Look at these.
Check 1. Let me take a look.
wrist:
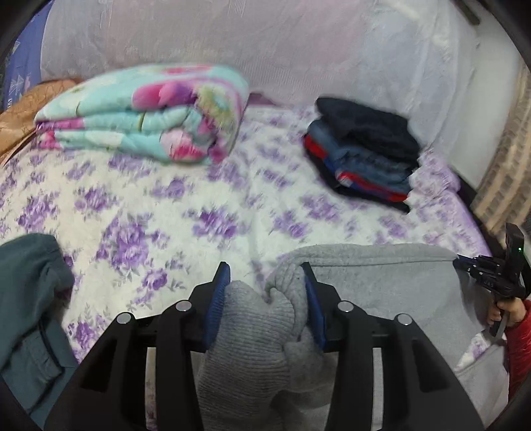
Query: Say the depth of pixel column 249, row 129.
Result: 18.2 in
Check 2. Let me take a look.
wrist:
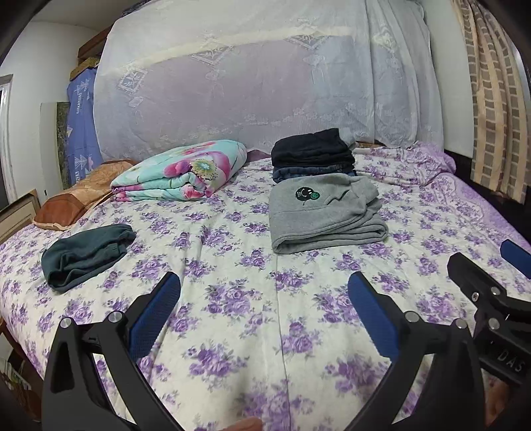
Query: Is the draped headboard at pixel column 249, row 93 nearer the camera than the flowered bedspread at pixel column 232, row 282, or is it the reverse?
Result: the flowered bedspread
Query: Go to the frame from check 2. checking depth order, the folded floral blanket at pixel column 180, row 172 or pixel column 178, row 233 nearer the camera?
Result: pixel column 178, row 233
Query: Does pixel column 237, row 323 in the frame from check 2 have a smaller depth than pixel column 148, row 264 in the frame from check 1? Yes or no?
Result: no
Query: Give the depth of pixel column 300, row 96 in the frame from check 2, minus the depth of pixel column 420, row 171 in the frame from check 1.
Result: 5.6 in
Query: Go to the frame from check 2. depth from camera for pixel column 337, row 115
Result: 29.2 in
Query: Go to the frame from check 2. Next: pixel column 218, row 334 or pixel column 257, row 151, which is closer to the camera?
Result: pixel column 218, row 334
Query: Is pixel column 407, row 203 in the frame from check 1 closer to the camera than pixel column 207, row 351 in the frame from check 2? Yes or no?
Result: no
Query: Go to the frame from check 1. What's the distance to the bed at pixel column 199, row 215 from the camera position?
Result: 7.9 in
